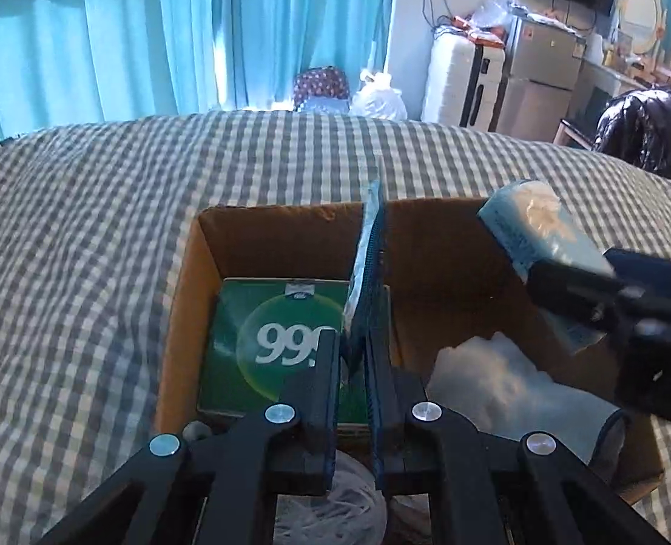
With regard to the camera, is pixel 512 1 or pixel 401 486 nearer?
pixel 401 486

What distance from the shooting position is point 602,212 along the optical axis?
35.1 centimetres

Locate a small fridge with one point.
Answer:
[539,73]

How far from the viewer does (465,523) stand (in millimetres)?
46

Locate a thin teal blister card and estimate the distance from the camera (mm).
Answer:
(369, 249), 116 mm

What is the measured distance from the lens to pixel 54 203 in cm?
33.0

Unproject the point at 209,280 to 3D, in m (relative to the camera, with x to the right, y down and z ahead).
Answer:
(-0.069, 0.005, 0.197)

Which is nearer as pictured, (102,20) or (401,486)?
(401,486)

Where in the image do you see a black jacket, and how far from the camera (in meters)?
(649, 128), 0.848 meters

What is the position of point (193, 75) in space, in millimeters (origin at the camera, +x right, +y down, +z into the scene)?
(-643, -864, 1413)

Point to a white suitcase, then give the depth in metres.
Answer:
(460, 79), 1.436 metres

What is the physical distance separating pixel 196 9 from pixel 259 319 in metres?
1.72

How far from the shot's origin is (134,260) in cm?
29.1

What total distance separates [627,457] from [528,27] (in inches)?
70.29

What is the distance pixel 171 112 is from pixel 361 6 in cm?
120.5

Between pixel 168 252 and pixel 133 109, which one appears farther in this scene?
pixel 133 109

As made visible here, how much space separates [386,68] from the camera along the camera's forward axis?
179.6 centimetres

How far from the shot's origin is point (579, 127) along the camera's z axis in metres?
1.24

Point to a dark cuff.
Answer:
[612,445]

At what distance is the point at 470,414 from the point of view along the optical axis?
18.4 centimetres

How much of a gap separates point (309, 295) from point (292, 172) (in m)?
0.21

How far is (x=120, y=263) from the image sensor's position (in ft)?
0.94

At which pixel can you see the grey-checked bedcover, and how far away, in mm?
(59, 255), 284 mm
